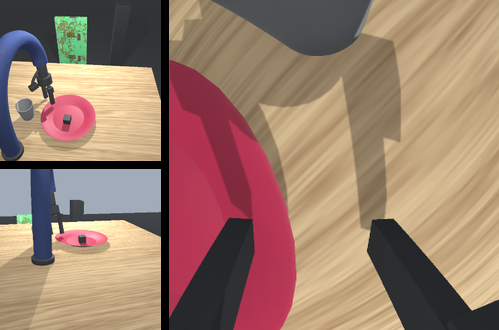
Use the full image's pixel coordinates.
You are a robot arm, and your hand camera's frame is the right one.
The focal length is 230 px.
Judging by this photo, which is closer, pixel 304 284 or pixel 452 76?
pixel 452 76

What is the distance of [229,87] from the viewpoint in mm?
130

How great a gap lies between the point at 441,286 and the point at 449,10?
0.151m

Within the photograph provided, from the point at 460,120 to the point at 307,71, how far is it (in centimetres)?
9.4

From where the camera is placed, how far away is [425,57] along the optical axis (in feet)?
0.383

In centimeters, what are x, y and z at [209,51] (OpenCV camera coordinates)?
(-8.5, -8.1, 12.8)

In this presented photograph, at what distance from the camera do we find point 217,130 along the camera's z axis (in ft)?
0.380

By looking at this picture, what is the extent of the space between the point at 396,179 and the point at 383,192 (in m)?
0.011

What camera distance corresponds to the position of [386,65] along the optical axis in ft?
0.392

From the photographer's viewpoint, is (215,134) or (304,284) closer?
(215,134)

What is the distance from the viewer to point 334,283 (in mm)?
139

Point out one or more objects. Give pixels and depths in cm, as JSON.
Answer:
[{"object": "plate", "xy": [189, 188], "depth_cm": 13.7}]

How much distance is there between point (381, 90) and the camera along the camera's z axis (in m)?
0.122

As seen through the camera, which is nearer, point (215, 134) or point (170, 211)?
point (215, 134)

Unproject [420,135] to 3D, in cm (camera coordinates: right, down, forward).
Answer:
(5.0, -1.6, 12.3)

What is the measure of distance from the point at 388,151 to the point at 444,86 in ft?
0.171

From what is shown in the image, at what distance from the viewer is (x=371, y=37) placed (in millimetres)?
118

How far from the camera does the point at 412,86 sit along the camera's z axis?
120 millimetres
